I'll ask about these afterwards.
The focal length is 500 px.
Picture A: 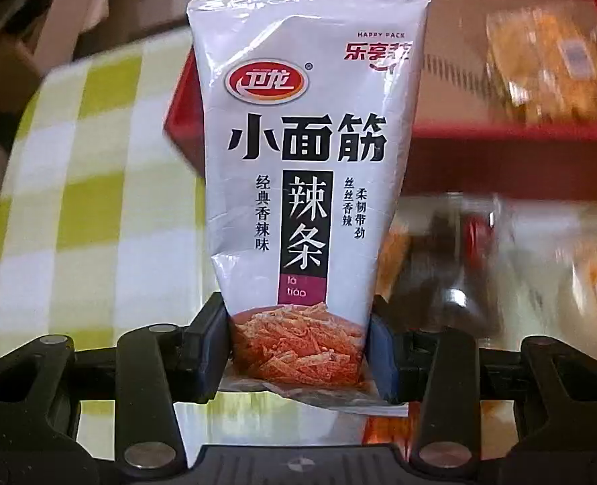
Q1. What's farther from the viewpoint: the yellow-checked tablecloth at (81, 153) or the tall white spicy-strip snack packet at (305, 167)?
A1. yellow-checked tablecloth

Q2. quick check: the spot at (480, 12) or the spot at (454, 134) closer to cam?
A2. spot at (454, 134)

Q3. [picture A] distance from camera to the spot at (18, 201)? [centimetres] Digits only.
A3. 34.7

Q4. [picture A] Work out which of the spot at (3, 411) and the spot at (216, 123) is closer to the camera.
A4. spot at (3, 411)

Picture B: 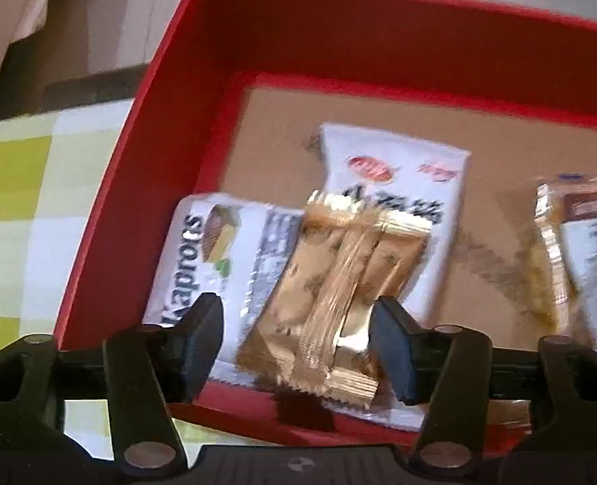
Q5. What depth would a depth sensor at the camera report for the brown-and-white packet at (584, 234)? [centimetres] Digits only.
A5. 18.0

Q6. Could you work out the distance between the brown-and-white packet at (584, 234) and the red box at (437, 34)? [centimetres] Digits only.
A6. 11.1

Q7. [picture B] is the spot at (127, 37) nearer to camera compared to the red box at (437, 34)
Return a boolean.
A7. false

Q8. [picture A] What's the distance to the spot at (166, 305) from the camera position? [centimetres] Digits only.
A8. 28.5

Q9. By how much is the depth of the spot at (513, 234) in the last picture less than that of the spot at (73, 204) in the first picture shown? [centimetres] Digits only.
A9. 11.1

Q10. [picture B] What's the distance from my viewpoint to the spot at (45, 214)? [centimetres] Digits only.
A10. 25.0

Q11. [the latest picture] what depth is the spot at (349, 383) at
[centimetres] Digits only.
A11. 16.2

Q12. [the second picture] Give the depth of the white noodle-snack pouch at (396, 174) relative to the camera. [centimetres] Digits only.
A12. 22.0

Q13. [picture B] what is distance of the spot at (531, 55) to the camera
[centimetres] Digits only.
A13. 20.5

